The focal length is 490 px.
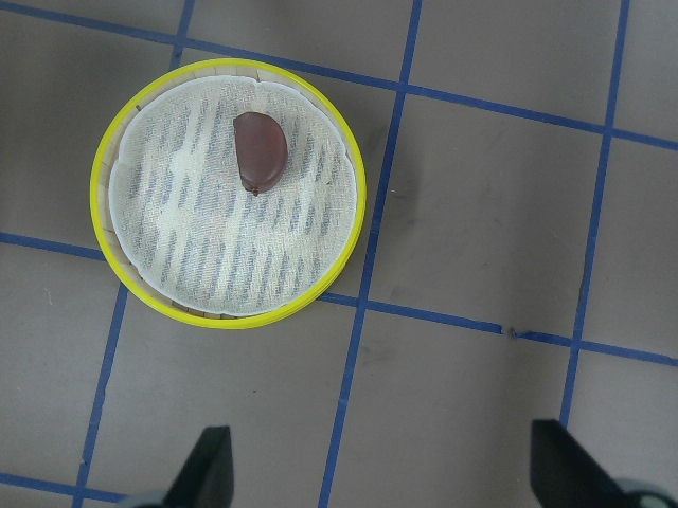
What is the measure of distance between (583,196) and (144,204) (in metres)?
0.45

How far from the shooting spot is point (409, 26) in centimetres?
53.5

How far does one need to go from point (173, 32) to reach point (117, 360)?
1.143ft

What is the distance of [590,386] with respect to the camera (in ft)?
1.73

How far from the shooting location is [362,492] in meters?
0.51

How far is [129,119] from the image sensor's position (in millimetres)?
407

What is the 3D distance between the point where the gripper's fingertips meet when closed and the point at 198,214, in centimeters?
31.3

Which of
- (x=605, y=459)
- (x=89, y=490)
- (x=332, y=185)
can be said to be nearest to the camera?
(x=332, y=185)

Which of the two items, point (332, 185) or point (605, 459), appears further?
point (605, 459)

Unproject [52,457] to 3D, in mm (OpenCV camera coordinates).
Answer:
(-295, 208, 489)

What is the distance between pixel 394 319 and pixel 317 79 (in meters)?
0.27

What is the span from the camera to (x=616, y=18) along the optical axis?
0.55m

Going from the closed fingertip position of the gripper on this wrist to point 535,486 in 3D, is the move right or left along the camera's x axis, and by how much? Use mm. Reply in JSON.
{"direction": "right", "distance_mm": 45}

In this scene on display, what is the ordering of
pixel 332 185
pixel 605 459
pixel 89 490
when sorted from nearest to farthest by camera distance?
pixel 332 185 → pixel 89 490 → pixel 605 459

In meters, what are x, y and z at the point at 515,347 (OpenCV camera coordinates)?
(0.182, 0.104, 0.525)

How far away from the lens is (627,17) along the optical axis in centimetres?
55.2

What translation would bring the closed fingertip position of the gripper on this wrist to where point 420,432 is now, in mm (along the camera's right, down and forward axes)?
(68, 131, 354)

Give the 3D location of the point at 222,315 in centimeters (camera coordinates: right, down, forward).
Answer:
(-10.6, 5.6, 42.4)

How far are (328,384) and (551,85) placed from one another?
0.41 meters

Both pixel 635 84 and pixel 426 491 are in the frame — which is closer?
pixel 426 491

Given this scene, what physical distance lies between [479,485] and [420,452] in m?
0.07

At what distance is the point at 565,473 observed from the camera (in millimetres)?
123

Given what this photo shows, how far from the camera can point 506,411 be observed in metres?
0.52

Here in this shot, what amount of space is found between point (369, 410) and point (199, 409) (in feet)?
0.57

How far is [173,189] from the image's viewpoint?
42.3cm

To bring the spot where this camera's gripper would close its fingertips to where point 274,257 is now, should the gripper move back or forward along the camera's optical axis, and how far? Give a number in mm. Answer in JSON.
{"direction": "forward", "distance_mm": 266}
